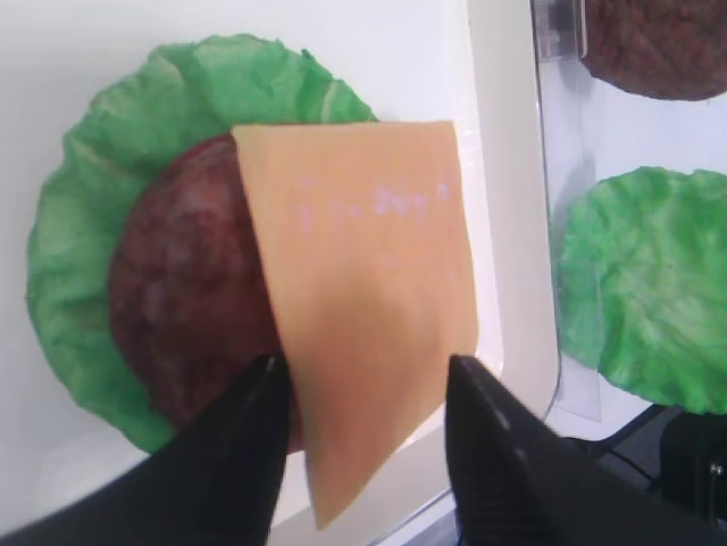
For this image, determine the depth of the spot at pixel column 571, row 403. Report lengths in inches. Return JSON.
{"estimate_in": 11.2}
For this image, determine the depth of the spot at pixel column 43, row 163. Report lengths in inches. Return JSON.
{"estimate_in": 5.8}
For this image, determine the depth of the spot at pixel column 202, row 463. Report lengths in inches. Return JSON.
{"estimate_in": 3.0}
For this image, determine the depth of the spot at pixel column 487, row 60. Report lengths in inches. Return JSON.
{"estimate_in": 9.0}
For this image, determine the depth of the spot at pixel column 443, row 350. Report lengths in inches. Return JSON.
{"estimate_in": 6.5}
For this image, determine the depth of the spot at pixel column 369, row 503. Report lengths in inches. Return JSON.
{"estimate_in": 8.5}
